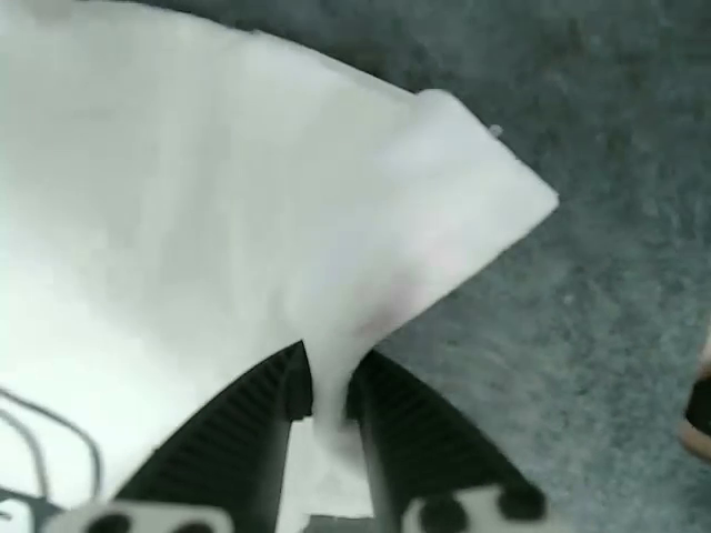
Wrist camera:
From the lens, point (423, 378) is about 0.171 meters away.
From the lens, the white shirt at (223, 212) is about 0.163 meters away.
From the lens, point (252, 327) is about 0.174 meters away.
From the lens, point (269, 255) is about 0.167 meters away.
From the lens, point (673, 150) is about 0.142 meters away.
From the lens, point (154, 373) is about 0.181 meters away.
